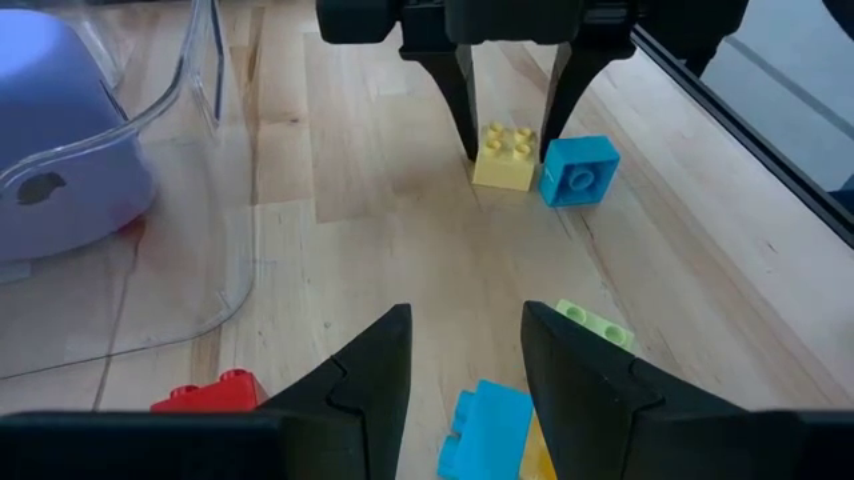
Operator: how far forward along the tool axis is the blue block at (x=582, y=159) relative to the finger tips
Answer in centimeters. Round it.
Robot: about 12 centimeters
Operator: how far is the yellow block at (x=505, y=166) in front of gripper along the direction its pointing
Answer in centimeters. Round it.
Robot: about 14 centimeters
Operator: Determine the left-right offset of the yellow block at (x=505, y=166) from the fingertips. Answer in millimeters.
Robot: right 30 millimeters
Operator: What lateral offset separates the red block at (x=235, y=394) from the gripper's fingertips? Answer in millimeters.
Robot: left 74 millimeters
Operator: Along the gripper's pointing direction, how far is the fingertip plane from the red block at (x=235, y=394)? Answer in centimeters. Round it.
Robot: about 2 centimeters
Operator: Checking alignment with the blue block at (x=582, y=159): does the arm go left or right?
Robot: right
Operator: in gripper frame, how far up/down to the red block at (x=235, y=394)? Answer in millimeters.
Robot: down 38 millimeters
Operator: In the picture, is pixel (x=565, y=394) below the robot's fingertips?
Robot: yes
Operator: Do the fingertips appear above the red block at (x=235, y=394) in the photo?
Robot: yes
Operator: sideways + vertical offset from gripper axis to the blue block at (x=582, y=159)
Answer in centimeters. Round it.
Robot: right 7 centimeters; up 2 centimeters
